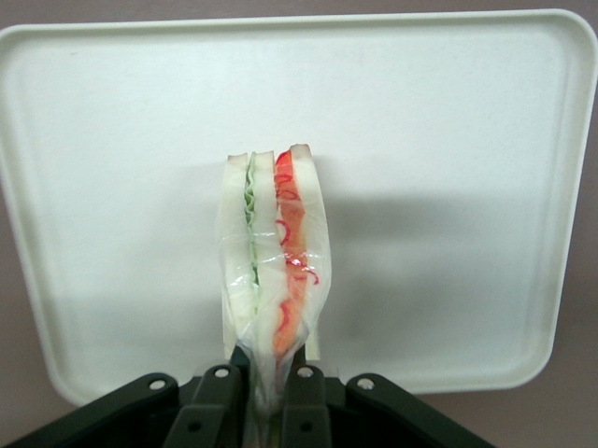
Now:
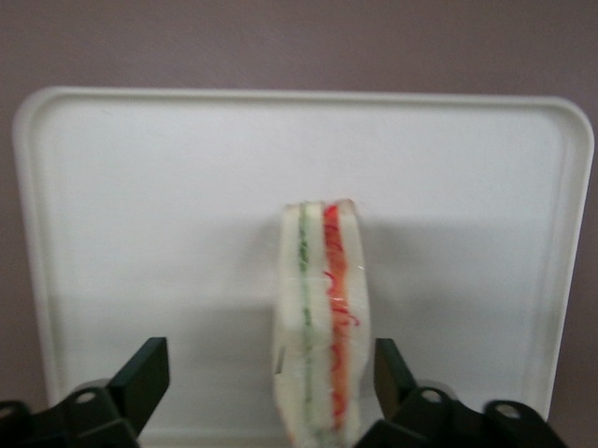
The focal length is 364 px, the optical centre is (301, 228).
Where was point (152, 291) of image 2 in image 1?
[140, 244]
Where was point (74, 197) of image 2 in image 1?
[48, 147]
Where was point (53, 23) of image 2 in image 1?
out of view
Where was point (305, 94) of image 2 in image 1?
[285, 20]
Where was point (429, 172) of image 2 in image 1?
[422, 100]
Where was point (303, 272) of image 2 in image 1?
moved
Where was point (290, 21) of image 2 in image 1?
out of view
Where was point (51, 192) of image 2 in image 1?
[24, 143]
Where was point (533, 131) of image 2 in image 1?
[533, 48]
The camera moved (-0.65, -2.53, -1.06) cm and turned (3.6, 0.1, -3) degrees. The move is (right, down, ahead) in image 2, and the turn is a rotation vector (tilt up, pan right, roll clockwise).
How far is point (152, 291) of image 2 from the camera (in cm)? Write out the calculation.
Same point in image 1: (140, 244)
Lens distortion: small
With the camera's turn undone = (140, 244) rotated by (-3.6, -0.1, 3) degrees = (137, 258)
Shift in y = 258 - 291 = -33 px
Pixels from centre = 258 - 228 = 30 px
Depth = (focal length · move down - pixels from centre · move ahead) / shift = (364 · (-2.53) - 30 · (-1.06)) / (-33) = (-920.92 - (-31.8)) / (-33) = -889.12 / (-33) = 26.9 cm
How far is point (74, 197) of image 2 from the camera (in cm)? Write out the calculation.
Same point in image 1: (48, 147)
Lens distortion: small
With the camera's turn undone = (48, 147) rotated by (-3.6, -0.1, 3) degrees = (54, 158)
Shift in y = 158 - 197 = -39 px
Pixels from centre = 158 - 228 = -70 px
Depth = (focal length · move down - pixels from centre · move ahead) / shift = (364 · (-2.53) - (-70) · (-1.06)) / (-39) = (-920.92 - 74.2) / (-39) = -995.12 / (-39) = 25.5 cm
